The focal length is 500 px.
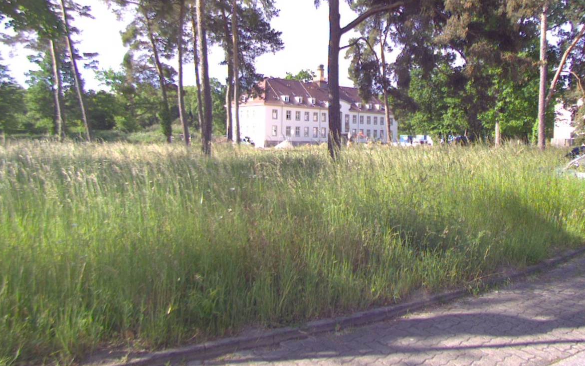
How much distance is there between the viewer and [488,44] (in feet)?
39.1

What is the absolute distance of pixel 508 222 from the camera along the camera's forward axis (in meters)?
6.19

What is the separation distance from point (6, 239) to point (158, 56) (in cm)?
5539

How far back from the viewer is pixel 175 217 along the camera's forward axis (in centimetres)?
458

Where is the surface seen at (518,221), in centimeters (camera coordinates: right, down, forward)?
(286, 47, 609)

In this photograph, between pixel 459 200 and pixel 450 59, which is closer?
pixel 459 200

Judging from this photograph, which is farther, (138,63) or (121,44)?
(138,63)

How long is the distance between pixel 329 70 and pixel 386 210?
39.9 ft

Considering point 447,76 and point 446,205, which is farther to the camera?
point 447,76

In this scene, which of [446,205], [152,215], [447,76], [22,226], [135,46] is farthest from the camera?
[135,46]

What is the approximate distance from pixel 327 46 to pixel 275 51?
3874 cm

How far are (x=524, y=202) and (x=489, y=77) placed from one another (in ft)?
28.6

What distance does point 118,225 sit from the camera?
5005mm

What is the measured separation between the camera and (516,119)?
5489 centimetres

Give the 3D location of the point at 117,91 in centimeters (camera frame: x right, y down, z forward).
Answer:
(-1822, -932, 5287)

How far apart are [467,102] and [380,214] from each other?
1122 cm

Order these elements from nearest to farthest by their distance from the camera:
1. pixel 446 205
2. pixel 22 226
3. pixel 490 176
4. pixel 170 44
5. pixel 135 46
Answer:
pixel 22 226, pixel 446 205, pixel 490 176, pixel 170 44, pixel 135 46

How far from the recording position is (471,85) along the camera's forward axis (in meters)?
14.1

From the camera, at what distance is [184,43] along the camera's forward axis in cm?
4769

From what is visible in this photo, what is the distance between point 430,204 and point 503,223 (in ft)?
3.78

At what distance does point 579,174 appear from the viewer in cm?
766

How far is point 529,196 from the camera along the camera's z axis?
669 cm

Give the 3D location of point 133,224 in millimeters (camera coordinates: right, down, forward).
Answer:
(-1460, 358, 4726)
